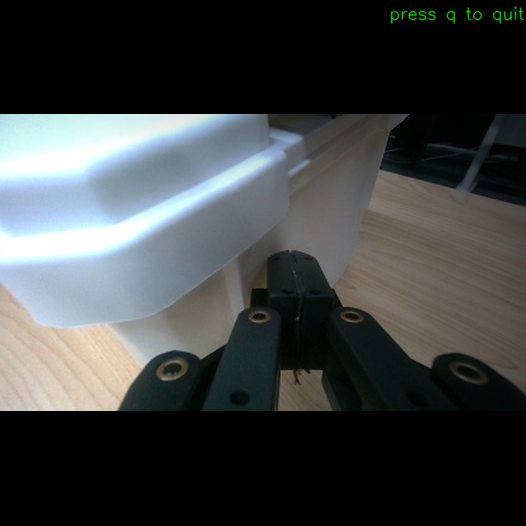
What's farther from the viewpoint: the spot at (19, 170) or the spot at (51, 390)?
the spot at (51, 390)
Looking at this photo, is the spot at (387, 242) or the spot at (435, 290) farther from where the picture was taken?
the spot at (387, 242)
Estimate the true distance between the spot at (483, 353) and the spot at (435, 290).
4.9 cm
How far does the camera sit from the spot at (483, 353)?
16.0 cm
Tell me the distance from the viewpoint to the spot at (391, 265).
21.5 cm
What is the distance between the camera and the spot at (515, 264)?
20.8 cm
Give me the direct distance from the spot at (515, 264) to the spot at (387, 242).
9.3 cm
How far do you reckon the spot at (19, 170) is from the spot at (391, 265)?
22.3 cm
